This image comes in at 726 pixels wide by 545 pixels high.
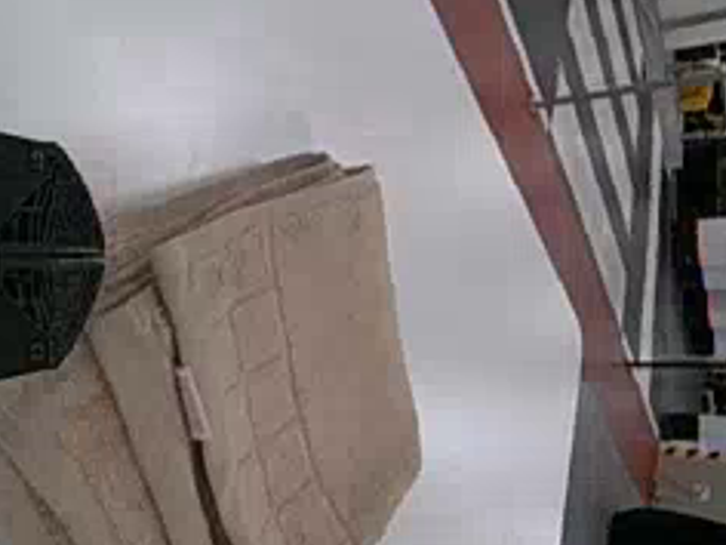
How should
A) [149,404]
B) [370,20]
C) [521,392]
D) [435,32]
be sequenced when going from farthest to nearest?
[521,392]
[435,32]
[370,20]
[149,404]

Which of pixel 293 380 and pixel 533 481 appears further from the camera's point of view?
pixel 533 481

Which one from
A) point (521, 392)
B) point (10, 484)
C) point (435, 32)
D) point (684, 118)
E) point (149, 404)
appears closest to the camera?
point (10, 484)

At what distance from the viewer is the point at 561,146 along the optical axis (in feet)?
12.764

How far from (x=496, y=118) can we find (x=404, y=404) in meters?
2.810

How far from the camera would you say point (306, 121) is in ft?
1.198

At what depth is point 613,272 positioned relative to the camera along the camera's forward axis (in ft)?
16.042

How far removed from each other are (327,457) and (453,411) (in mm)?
228

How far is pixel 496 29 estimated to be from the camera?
10.042ft

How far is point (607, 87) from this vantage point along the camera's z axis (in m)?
5.094

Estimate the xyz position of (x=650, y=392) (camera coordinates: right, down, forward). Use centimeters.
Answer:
(229.2, 95.8, 547.4)

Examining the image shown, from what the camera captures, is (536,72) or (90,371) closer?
(90,371)

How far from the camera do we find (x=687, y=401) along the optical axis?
6332mm

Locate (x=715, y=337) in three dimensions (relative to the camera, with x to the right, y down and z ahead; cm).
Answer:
(389.3, 71.2, 759.7)

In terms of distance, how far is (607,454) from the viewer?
4.465m

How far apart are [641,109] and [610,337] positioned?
259.3 centimetres

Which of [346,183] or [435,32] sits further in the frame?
[435,32]

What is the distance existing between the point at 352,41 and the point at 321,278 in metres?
0.176

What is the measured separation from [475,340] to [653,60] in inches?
277.40

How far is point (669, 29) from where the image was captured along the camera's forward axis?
6.836 metres

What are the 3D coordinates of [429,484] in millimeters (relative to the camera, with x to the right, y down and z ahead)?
(46, 150, 479)

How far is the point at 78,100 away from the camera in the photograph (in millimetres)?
239
